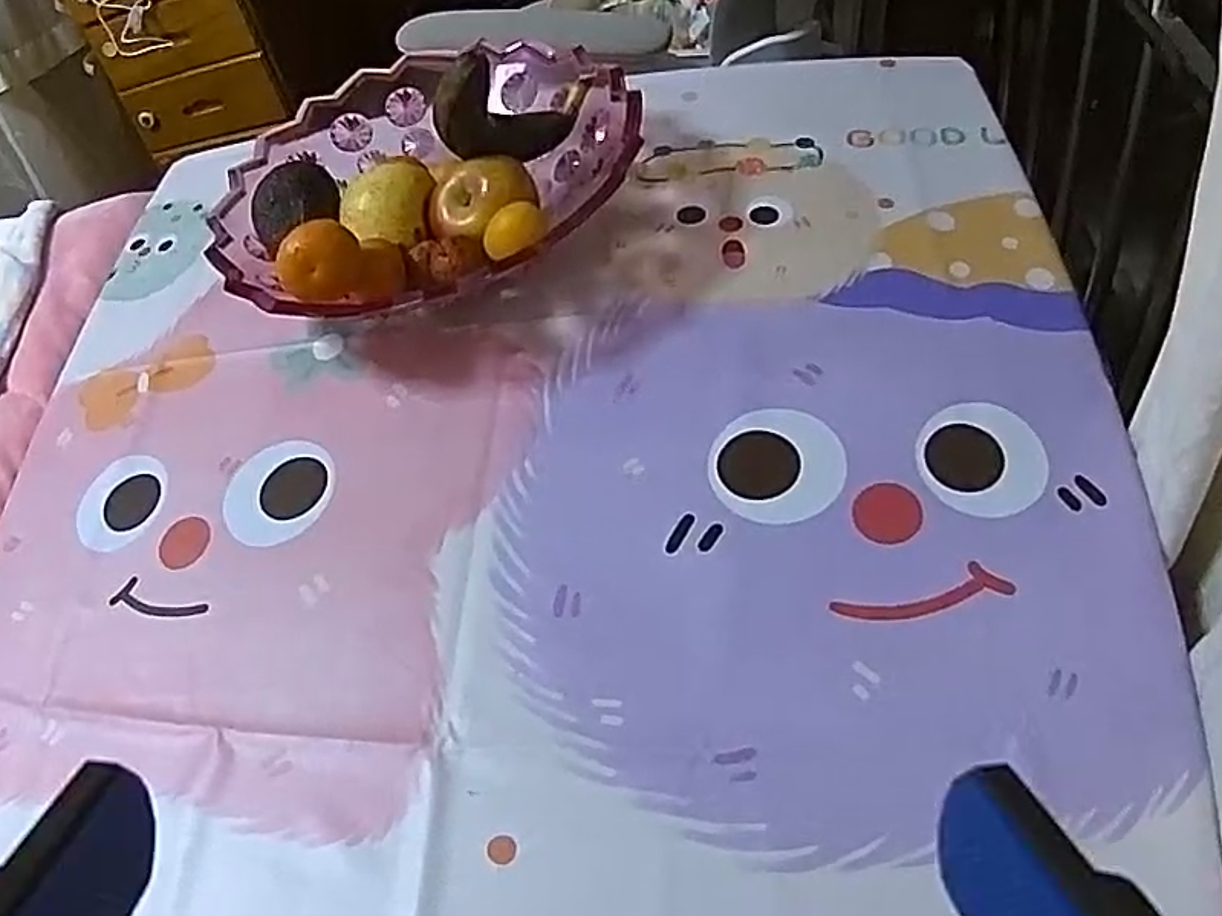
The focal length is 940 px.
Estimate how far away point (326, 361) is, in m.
0.55
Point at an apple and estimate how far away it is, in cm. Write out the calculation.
Pixel: (479, 187)
Edges: (431, 224), (522, 165)
Apparent size = √((522 − 431)² + (224 − 165)²) = 108 px
Actual size ≈ 6.3 cm
Distance = focal length × actual size ÷ apparent size = 940 × 6.3 ÷ 108 = 54.8 cm
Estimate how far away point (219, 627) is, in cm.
46.0
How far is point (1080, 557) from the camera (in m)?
0.38
